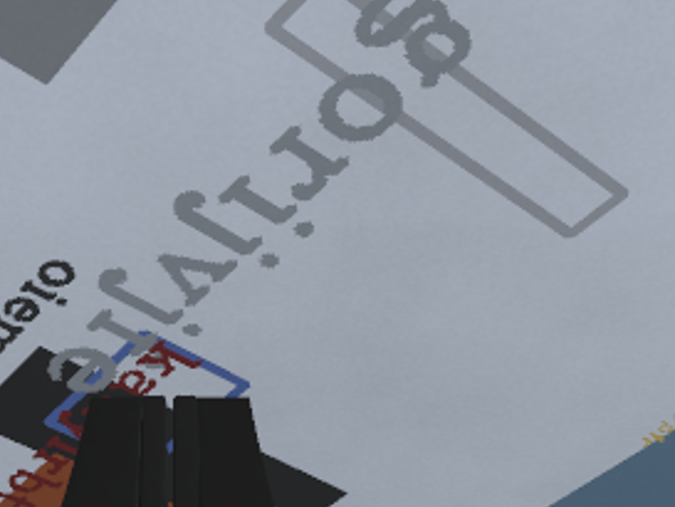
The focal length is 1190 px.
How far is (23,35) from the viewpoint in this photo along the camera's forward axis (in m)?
0.125

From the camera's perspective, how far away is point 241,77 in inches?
5.19

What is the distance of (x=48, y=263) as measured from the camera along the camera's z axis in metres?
0.147

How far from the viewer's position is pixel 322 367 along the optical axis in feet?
0.546

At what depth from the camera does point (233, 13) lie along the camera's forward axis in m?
0.126

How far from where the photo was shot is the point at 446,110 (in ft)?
0.454

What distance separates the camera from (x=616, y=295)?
0.163 m
